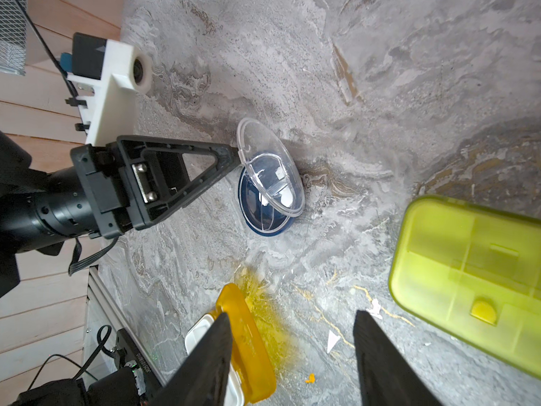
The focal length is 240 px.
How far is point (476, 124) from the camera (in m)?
0.143
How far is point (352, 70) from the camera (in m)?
0.189
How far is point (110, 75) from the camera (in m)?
0.175
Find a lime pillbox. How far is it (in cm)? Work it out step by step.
Location: (520, 294)
Edges: (503, 361), (539, 221)
Size in pixels = sqrt((539 - 503)^2 + (361 - 221)^2) = 145 px
Real size ≈ 6.8 cm
Distance = focal length * real size / size in pixels = 240 * 6.8 / 145 = 11.3 cm
